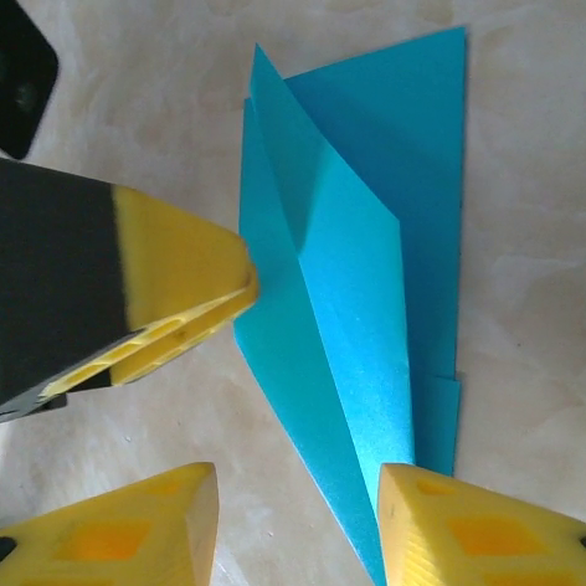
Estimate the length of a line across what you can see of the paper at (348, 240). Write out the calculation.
Physical size: about 16.2 cm
Edge pixels: (344, 531), (352, 58)
Apparent size = sqrt((352 - 344)^2 + (531 - 58)^2) = 473 px
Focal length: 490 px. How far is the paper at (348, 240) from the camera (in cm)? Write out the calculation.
Distance from the camera = focal length * physical size / apparent size = 490 * 16.2 / 473 = 16.8 cm
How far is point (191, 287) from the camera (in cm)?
12.4
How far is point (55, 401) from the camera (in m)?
0.170
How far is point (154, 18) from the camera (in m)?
0.246
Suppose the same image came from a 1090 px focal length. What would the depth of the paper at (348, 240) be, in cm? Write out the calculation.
Distance from the camera = focal length * physical size / apparent size = 1090 * 16.2 / 473 = 37.3 cm
